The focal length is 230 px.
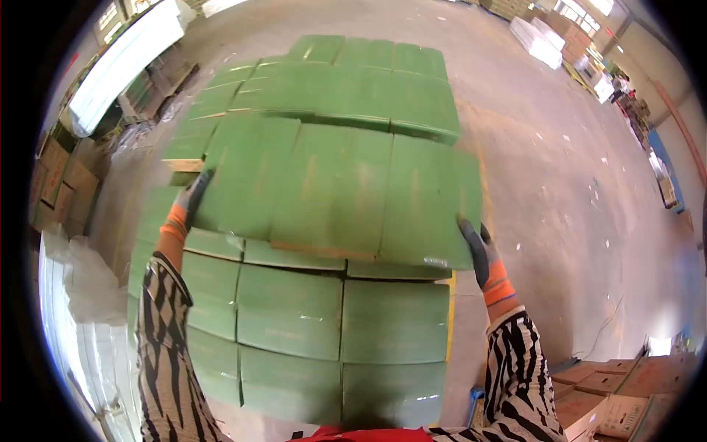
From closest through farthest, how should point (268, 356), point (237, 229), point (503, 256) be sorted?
point (237, 229) → point (268, 356) → point (503, 256)

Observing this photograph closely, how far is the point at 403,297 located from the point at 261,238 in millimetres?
310

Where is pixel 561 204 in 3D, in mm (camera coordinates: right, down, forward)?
(1903, -232, 1744)

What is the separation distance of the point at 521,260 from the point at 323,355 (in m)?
1.611

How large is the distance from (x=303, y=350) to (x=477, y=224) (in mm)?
451

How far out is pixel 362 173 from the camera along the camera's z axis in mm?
401

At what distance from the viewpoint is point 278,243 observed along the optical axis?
36.0 cm

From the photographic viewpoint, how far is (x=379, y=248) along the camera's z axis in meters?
0.382

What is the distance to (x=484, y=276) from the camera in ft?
1.236

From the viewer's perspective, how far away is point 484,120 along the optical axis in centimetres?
188.9

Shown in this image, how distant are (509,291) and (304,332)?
425mm

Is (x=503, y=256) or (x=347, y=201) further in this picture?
(x=503, y=256)

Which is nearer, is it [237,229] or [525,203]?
[237,229]

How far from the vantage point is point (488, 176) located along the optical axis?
1.614 metres

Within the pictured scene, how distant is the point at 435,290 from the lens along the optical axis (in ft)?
1.623

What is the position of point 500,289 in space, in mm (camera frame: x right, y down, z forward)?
(223, 112, 354)

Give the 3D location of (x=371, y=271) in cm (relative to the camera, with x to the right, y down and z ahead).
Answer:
(-1.0, 9.8, 48.9)

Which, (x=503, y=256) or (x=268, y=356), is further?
(x=503, y=256)

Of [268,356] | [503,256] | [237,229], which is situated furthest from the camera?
[503,256]

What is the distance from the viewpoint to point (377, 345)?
436 millimetres

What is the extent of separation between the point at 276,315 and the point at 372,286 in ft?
0.750

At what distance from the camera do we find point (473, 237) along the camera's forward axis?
1.257 ft

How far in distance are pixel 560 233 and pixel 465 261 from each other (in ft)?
6.471
